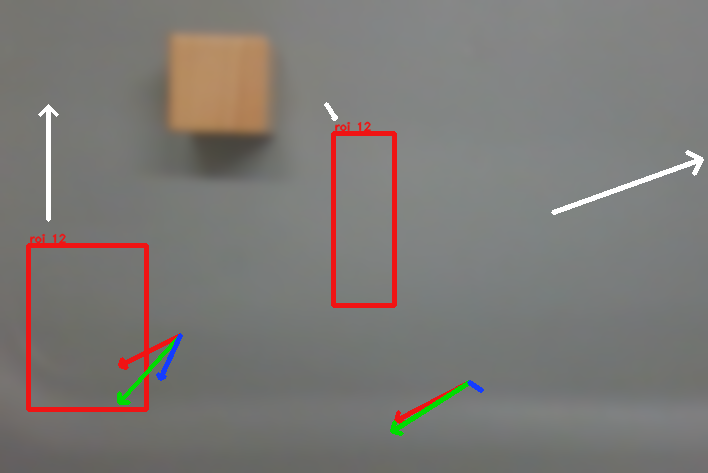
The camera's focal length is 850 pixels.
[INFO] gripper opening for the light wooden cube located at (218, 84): 4.4 centimeters
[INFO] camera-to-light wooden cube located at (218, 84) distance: 38.6 centimeters
